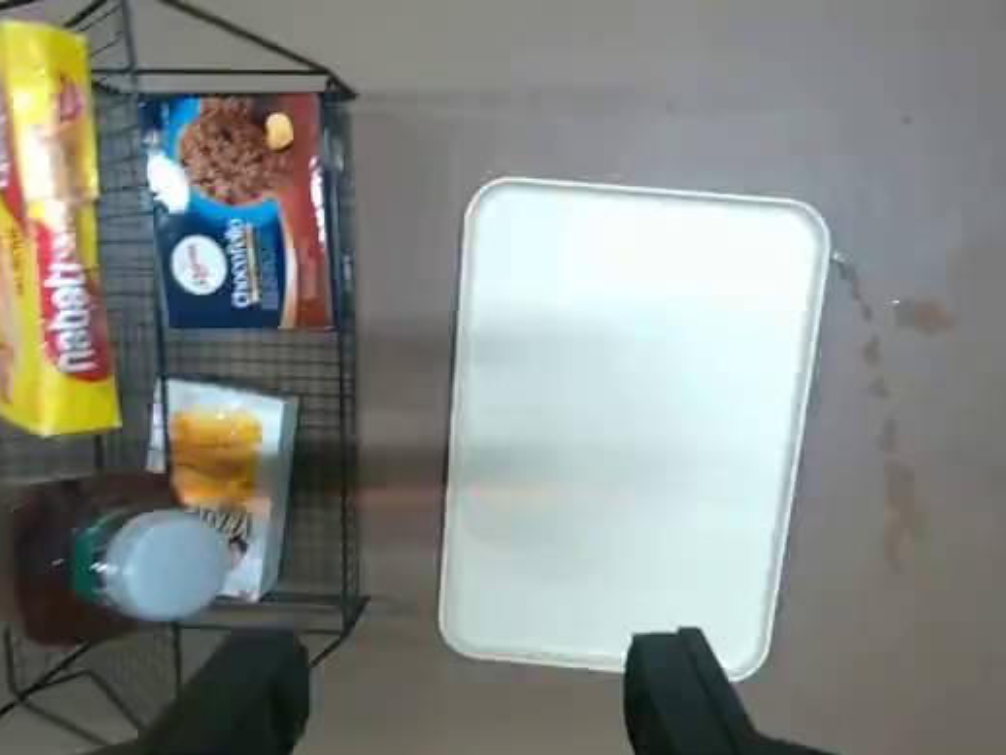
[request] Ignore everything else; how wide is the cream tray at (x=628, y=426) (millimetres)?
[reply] approximately 271 mm
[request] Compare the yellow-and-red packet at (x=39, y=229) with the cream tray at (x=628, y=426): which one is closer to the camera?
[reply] the yellow-and-red packet
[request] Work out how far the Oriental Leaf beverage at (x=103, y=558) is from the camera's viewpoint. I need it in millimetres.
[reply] approximately 278 mm
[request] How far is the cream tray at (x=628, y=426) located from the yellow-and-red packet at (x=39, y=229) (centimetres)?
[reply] approximately 40.0 cm
